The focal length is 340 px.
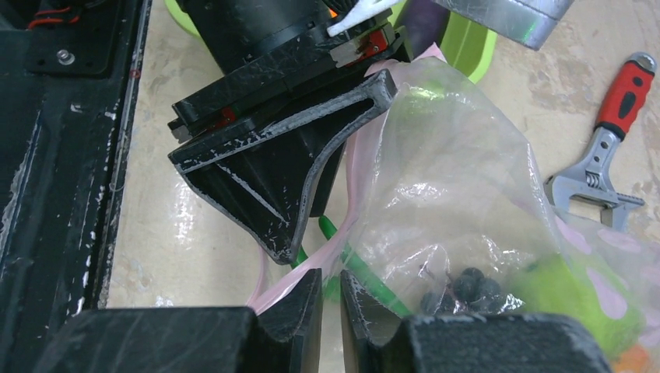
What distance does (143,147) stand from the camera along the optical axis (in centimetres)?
30.2

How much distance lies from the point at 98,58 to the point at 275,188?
27.9cm

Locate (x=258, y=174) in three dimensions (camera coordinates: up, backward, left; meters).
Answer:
(0.008, -0.155, 0.035)

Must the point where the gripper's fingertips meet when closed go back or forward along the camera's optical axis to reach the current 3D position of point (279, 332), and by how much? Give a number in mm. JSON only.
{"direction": "back", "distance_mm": 73}

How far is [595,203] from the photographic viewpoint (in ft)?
1.06

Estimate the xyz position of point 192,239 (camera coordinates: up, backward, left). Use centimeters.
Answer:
(-4.1, -28.1, 12.0)

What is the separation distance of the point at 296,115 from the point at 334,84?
2.6 centimetres

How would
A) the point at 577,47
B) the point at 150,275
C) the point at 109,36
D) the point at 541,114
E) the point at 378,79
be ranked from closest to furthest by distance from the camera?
the point at 378,79, the point at 150,275, the point at 109,36, the point at 541,114, the point at 577,47

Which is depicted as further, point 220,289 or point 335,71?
point 220,289

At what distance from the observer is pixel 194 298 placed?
0.27m

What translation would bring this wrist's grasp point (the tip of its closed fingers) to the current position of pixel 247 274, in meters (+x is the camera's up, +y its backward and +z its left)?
(-0.033, -0.131, 0.070)

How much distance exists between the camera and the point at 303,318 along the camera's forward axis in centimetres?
8.4

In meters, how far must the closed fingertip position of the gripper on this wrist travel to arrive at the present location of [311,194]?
0.04

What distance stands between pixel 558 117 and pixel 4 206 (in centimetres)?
52.0

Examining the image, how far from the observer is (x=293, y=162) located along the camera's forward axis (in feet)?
0.47

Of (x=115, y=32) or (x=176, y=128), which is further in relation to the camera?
(x=115, y=32)

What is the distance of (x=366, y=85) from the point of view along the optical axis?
112 mm

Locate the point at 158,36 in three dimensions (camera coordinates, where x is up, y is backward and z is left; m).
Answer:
(0.157, -0.341, 0.181)

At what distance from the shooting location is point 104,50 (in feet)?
1.04

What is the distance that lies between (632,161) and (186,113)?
429 millimetres

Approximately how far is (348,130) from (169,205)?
0.735ft

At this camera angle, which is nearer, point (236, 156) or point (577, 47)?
point (236, 156)

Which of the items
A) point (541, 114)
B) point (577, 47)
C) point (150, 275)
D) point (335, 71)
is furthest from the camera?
point (577, 47)

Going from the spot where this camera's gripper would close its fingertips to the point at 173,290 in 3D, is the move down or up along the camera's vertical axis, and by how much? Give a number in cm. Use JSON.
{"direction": "down", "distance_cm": 4.3}

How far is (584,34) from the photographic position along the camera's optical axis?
40.3cm

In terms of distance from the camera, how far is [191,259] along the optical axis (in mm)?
276

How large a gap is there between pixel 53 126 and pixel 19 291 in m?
0.14
